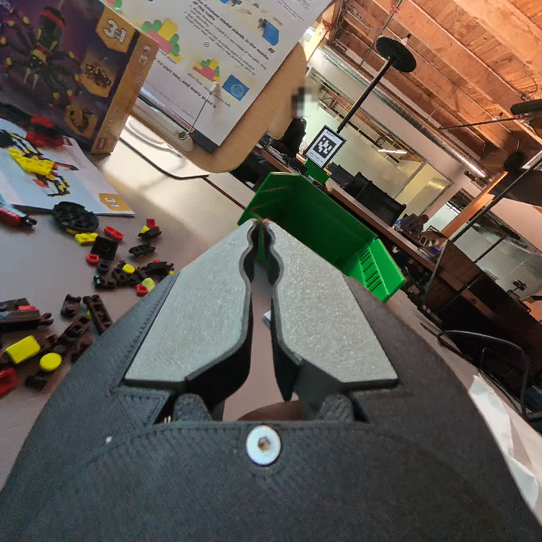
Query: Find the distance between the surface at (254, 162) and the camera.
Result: Approximately 175.6 centimeters.
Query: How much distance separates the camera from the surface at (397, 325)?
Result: 8.1 centimeters.
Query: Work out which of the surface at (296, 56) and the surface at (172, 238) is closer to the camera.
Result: The surface at (172, 238), it seems.
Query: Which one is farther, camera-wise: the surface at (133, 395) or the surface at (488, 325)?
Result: The more distant is the surface at (488, 325).
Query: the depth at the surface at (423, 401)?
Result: The depth is 6.4 centimeters.
